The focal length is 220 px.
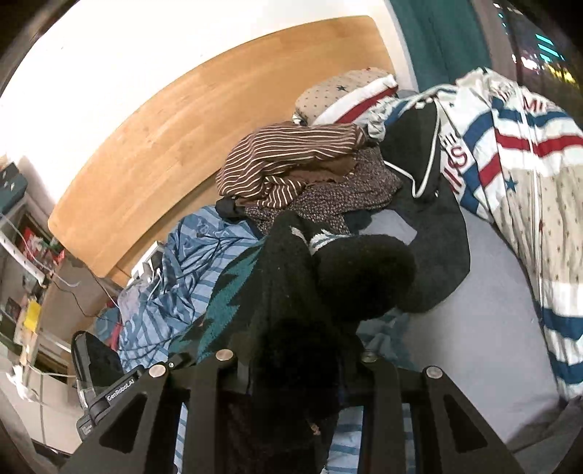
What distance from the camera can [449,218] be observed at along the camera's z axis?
1.139 ft

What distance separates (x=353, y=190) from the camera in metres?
0.427

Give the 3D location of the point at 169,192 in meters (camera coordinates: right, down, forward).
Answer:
(-0.391, -0.193, 0.640)

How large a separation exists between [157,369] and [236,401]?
0.032 meters

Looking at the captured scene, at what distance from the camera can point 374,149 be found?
1.598 feet

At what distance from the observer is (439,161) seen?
349 millimetres

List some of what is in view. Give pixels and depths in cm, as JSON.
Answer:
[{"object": "bed", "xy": [458, 294], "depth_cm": 28.9}, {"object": "wooden headboard", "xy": [175, 134], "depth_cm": 55.1}]

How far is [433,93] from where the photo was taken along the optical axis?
378 mm

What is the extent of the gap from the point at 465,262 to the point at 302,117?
1.931 feet

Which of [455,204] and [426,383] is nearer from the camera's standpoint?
[426,383]

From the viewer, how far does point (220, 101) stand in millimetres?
552

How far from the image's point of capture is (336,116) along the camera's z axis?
0.546 m

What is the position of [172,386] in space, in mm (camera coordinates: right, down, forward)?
(-43, 49, 63)

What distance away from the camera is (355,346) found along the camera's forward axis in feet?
0.277

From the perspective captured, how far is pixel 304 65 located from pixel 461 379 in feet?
2.969

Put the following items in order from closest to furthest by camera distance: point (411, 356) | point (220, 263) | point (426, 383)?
point (426, 383), point (411, 356), point (220, 263)

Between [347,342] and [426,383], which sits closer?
[426,383]

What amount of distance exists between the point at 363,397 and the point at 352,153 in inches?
20.25
